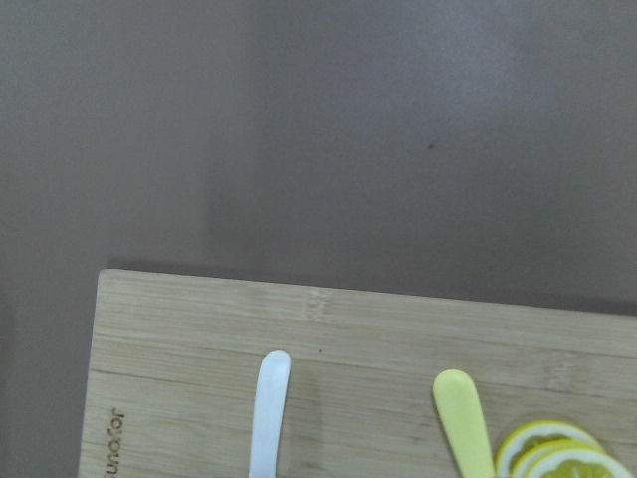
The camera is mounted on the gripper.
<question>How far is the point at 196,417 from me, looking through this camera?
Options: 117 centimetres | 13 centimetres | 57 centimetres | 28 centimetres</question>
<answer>28 centimetres</answer>
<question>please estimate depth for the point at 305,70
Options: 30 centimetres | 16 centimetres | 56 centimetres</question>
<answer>30 centimetres</answer>
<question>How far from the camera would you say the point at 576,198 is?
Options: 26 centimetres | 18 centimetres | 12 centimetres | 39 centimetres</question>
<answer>26 centimetres</answer>
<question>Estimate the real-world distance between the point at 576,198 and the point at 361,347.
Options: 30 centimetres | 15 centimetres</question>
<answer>15 centimetres</answer>
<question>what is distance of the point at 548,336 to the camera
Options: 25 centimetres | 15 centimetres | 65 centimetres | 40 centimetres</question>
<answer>25 centimetres</answer>
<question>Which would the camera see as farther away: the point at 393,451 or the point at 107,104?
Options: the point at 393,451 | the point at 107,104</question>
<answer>the point at 107,104</answer>
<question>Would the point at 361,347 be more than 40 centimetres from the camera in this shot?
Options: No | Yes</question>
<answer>No</answer>
